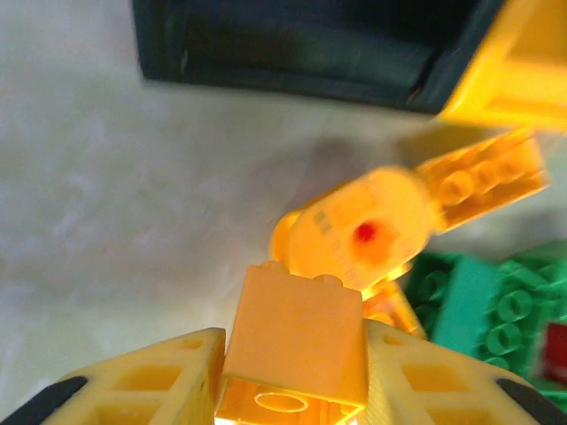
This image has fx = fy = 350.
From where the picture was taken, the orange-yellow lego @ (299, 323) is about 8.5 cm away.
Going straight from the orange-yellow lego @ (299, 323) to the flat orange brick @ (483, 175) covers 12.7 cm.
In camera coordinates, the flat orange brick @ (483, 175) has a depth of 16.2 cm.
Measured point to point, pixel (361, 184) and pixel (127, 85) are 10.7 cm apart.
Looking through the camera, pixel (361, 184) is about 13.4 cm away.
Between pixel (239, 378) and pixel (29, 150), the greater distance from the camera belongs to pixel (29, 150).
Depth comparison of pixel (245, 186) and pixel (368, 180): the farther is pixel (245, 186).
